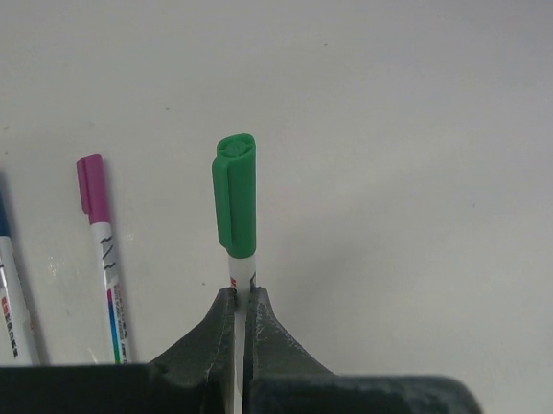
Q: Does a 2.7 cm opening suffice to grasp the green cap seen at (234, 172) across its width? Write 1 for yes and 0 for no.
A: 1
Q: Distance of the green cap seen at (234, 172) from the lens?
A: Measured from the camera, the green cap seen at (234, 172) is 10.6 cm away.
